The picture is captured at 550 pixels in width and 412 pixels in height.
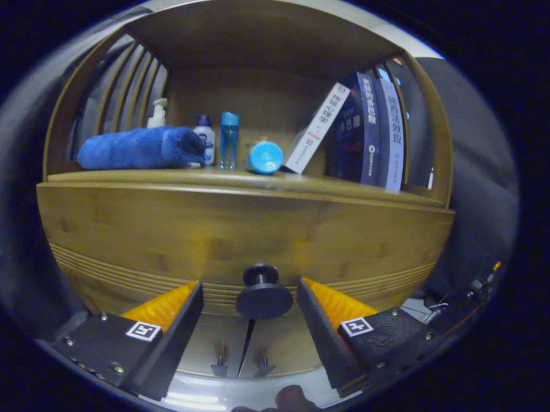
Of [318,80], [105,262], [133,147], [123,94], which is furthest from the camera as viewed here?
[318,80]

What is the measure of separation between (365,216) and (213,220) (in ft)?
0.404

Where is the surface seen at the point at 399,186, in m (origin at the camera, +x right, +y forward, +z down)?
(0.218, 0.272, -0.040)

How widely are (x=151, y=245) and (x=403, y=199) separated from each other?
0.239 metres

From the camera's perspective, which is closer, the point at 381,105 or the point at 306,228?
the point at 306,228

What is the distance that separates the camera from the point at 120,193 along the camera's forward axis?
4.31 inches

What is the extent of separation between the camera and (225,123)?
35.1 centimetres

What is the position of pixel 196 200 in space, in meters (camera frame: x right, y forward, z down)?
(-0.054, 0.123, -0.005)

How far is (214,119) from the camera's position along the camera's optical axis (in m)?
0.422

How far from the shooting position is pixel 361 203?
0.145m

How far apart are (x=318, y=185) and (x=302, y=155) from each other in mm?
201

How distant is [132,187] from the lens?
11.1 centimetres

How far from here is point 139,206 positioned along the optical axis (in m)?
0.115

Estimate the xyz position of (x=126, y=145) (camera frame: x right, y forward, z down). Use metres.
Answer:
(-0.165, 0.153, -0.084)

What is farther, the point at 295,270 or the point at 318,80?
the point at 318,80

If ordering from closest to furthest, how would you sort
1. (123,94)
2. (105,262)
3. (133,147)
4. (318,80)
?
(105,262), (133,147), (123,94), (318,80)

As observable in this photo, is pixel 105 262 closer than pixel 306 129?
Yes

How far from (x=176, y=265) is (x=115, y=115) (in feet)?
1.047

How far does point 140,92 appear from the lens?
9.74 inches

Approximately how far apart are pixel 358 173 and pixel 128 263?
1.169 ft

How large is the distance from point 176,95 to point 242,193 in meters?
0.493

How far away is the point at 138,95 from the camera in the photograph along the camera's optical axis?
24.6cm

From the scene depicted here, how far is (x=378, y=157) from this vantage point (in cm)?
28.4
